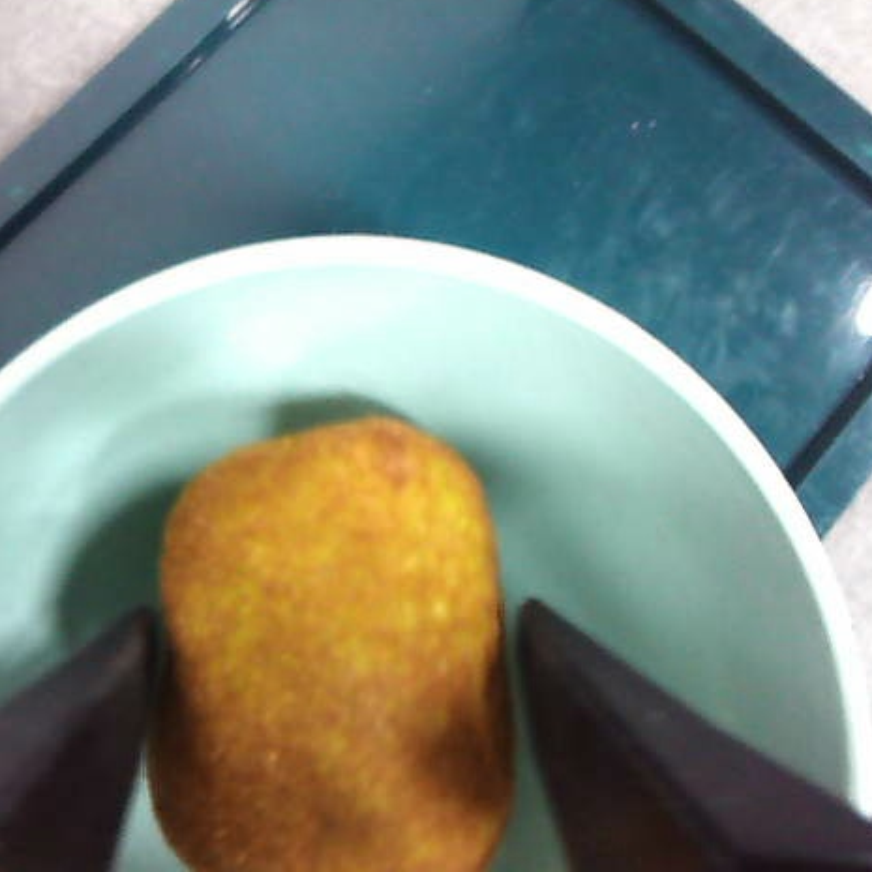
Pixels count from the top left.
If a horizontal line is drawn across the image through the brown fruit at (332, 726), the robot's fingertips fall above it.
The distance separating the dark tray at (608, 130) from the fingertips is 0.117 m.
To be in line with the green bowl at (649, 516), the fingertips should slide 0.044 m to the right.
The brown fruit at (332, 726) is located 0.021 m from the end effector's fingertips.
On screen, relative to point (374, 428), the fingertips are lower.
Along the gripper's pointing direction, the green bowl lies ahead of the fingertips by 0.006 m.
